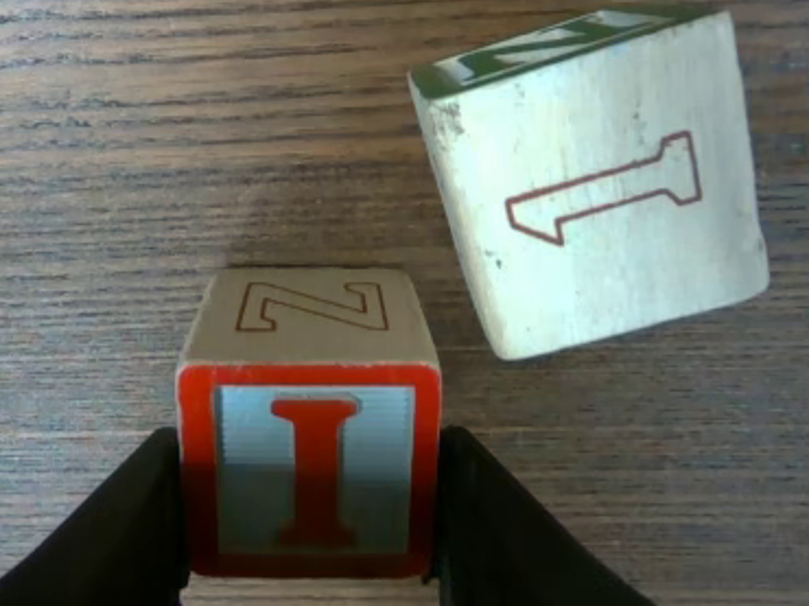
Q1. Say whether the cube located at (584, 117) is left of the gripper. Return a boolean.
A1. False

